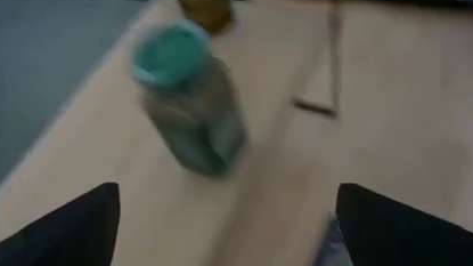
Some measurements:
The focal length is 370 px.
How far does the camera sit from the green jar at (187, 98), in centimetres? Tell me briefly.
In this image, the depth of the green jar at (187, 98) is roughly 19.1 cm.

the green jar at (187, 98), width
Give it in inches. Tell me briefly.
The true width of the green jar at (187, 98) is 1.9 in.

